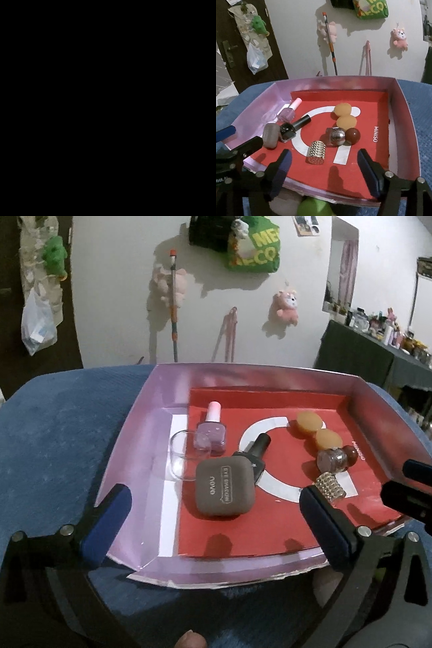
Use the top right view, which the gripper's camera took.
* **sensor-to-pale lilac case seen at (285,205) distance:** 11 centimetres.
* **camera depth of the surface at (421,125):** 18 centimetres.
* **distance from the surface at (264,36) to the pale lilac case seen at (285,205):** 141 centimetres.
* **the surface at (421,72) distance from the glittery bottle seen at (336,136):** 157 centimetres.
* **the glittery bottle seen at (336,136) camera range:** 19 centimetres.
